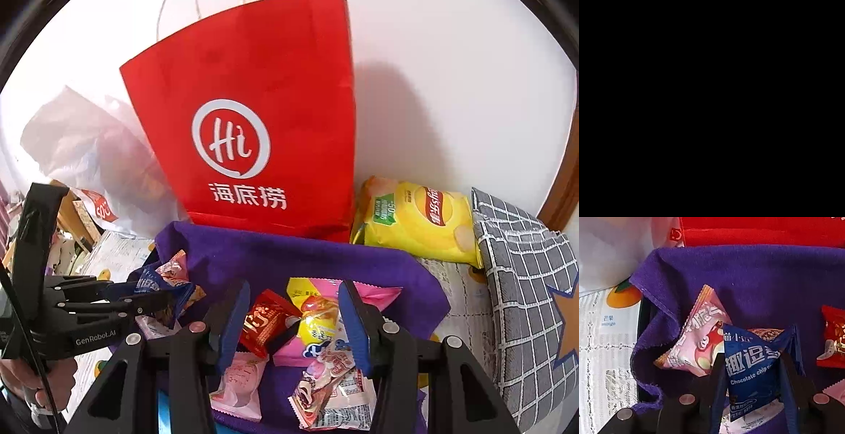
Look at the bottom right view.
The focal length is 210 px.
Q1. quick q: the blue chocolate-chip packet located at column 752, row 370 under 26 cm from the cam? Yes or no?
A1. yes

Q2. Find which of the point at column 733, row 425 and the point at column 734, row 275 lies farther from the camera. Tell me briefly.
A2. It's the point at column 734, row 275.

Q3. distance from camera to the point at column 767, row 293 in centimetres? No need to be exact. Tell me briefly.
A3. Depth: 21 cm.

